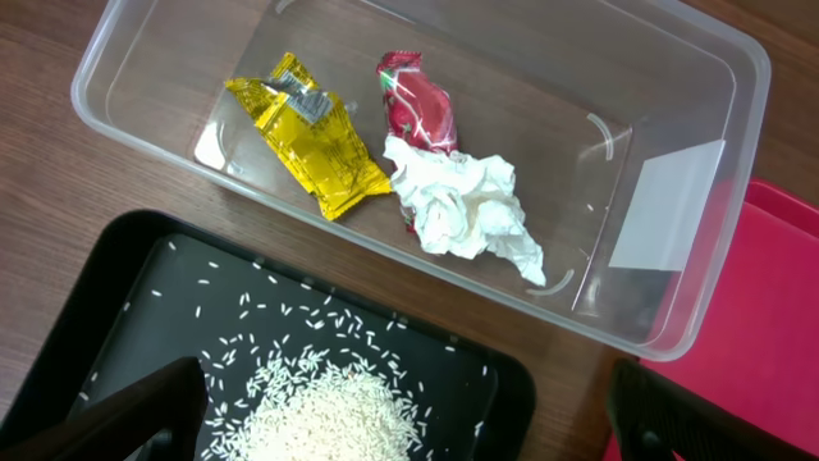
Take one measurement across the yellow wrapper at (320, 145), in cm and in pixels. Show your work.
Physical span ≈ 9.3 cm
Edge pixels: (271, 77), (361, 201)
Apparent span = √((361 − 271)² + (201 − 77)²) = 153 px
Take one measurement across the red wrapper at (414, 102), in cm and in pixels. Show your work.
Physical span ≈ 4.0 cm
Edge pixels: (386, 110), (447, 95)
Apparent span = √((447 − 386)² + (110 − 95)²) = 63 px
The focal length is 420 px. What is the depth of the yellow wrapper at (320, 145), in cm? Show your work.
Depth = focal length × physical span ÷ apparent span = 420 × 9.3 ÷ 153 = 25.5 cm
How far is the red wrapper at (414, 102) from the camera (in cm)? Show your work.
Depth = focal length × physical span ÷ apparent span = 420 × 4.0 ÷ 63 = 26.7 cm
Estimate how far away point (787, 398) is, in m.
0.311
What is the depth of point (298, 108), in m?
0.224
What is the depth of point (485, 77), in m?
0.312
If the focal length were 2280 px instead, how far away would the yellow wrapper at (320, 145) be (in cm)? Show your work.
Depth = focal length × physical span ÷ apparent span = 2280 × 9.3 ÷ 153 = 138.6 cm
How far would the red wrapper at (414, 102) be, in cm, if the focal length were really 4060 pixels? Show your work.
Depth = focal length × physical span ÷ apparent span = 4060 × 4.0 ÷ 63 = 257.8 cm
